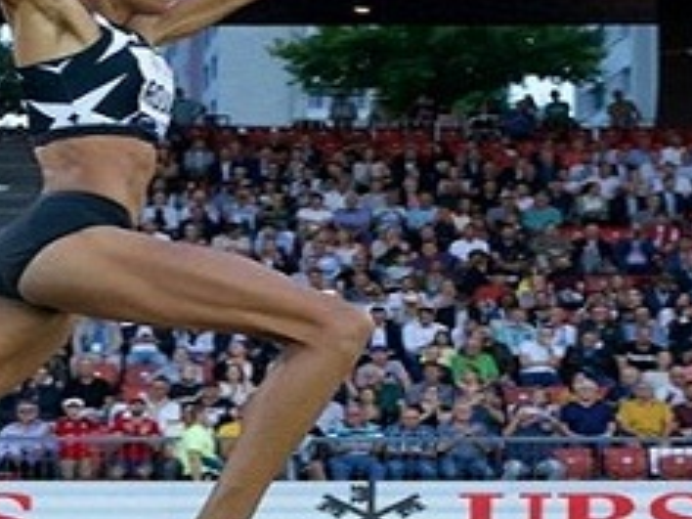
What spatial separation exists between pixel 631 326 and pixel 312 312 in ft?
53.0

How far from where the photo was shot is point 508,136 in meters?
28.8

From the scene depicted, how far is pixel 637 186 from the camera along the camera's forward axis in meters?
25.8

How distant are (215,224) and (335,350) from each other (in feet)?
60.4

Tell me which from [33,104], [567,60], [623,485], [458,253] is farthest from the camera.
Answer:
[567,60]

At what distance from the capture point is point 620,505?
64.4ft

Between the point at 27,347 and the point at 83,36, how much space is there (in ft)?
2.95

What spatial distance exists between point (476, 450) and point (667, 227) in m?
6.22

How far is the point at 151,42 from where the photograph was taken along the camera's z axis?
6487mm

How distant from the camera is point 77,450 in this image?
19203 mm

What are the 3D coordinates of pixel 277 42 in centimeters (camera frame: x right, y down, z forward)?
(-203, -642, 6438)

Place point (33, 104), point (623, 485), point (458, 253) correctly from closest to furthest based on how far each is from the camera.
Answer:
point (33, 104)
point (623, 485)
point (458, 253)

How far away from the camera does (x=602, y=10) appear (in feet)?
115

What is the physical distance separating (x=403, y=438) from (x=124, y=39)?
13.2 meters

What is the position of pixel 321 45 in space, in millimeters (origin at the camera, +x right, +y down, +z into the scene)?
(-700, -6014, 61260)

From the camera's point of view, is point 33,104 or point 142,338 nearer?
point 33,104

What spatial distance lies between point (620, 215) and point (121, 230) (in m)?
19.7

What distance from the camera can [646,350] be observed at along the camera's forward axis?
2133cm

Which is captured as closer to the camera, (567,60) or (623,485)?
(623,485)

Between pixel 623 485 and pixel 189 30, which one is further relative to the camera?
pixel 623 485

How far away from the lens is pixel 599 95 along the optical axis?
69.6 metres

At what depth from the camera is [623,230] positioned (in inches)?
975

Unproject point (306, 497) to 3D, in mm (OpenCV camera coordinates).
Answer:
(-349, 2080, 19168)
